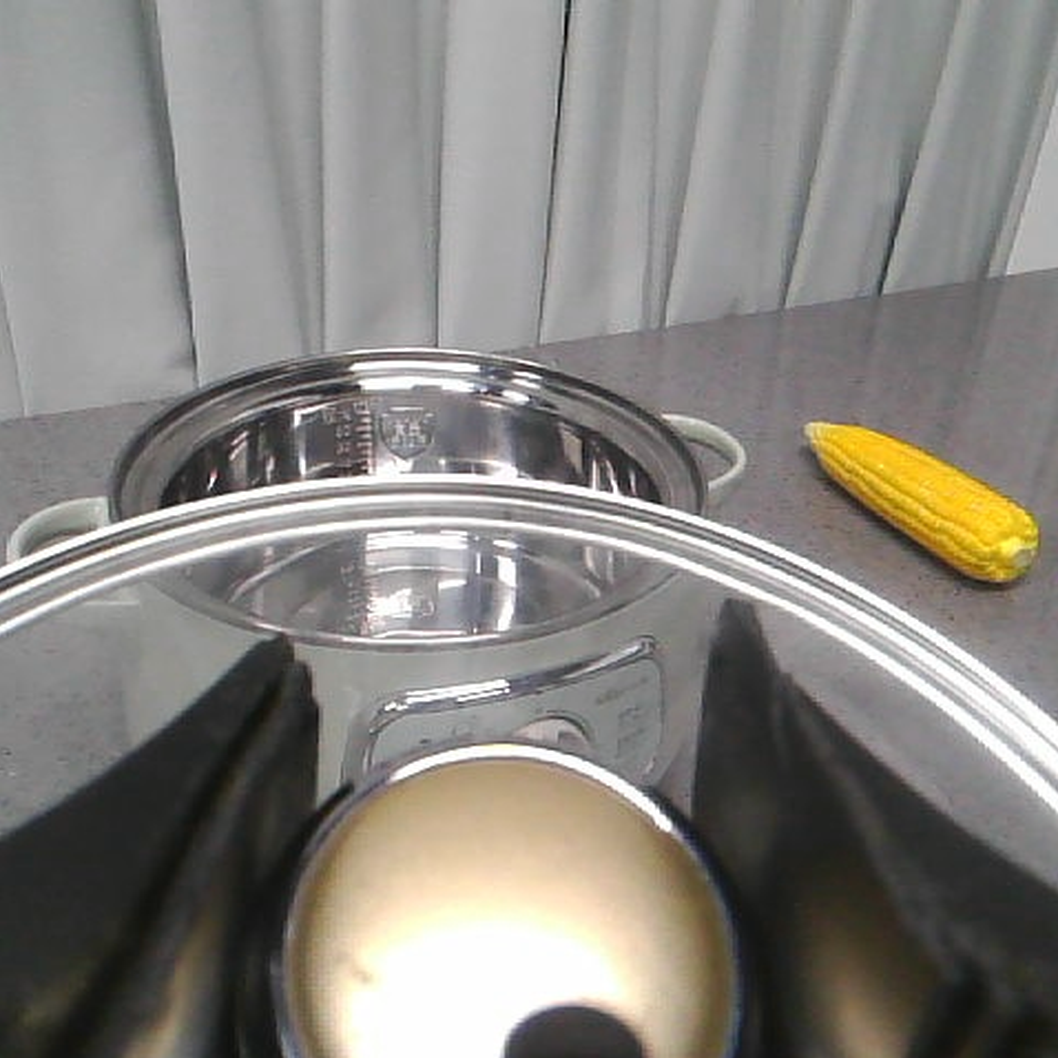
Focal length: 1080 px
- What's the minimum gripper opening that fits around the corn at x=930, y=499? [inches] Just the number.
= 1.9
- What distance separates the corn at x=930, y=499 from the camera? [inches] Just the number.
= 25.2
